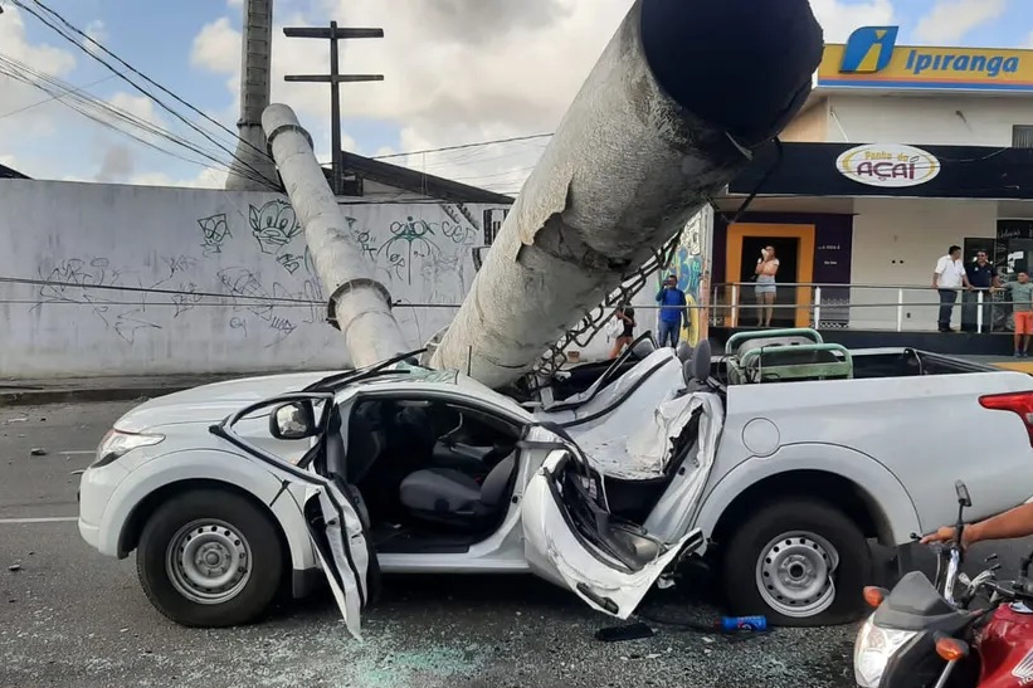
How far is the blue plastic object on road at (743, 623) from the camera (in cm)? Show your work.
Opposite edges: (719, 624), (768, 624)
True size ≈ 25.2 cm
Size in the image = 768 − 719 = 49 px
Focal length ≈ 850 px
Distance from the camera = focal length × true size ÷ size in the image = 850 × 25.2 ÷ 49 = 437.1 cm
